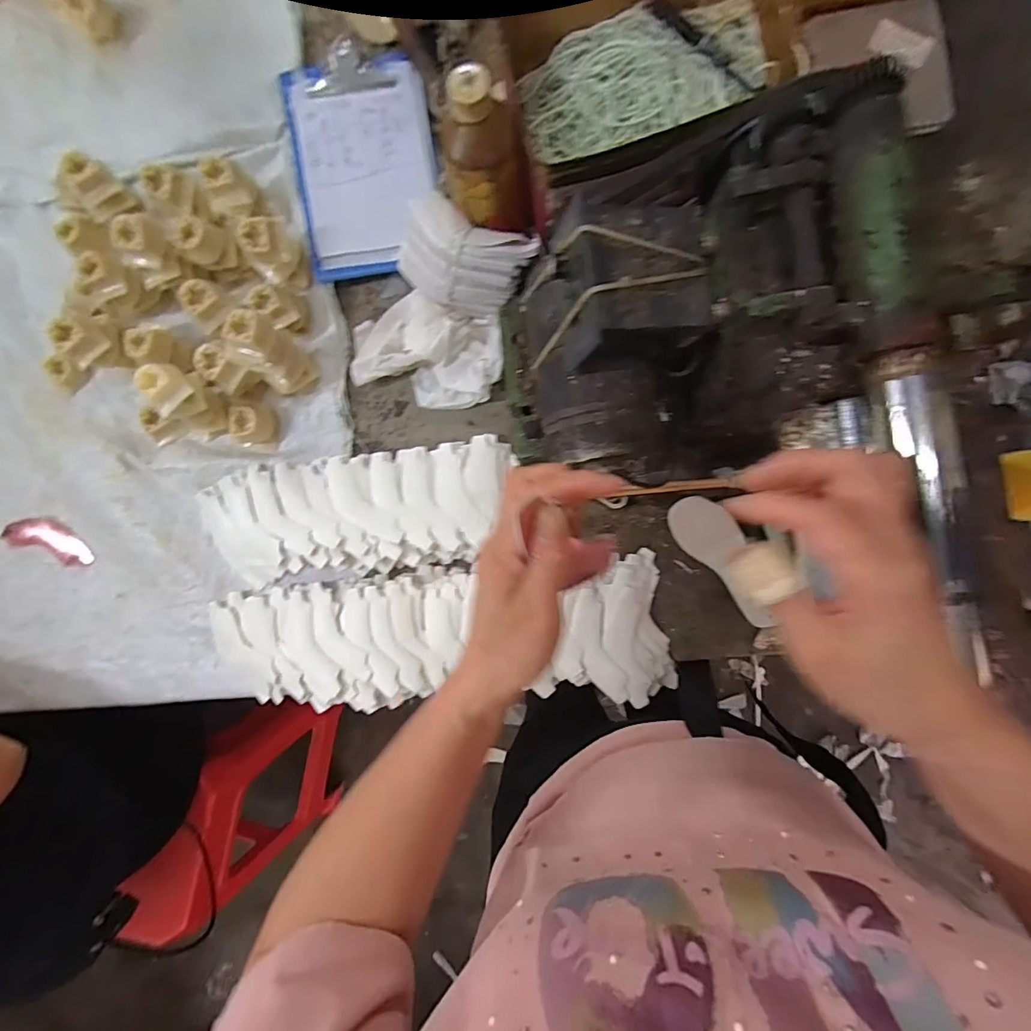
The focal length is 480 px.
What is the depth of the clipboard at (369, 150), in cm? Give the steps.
Edges: (345, 48), (386, 274)
Actual span: about 24.5 cm
Span in the image = sqrt((386 - 345)^2 + (274 - 48)^2) = 230 px
Distance from the camera = focal length * actual span / span in the image = 480 * 24.5 / 230 = 51.1 cm
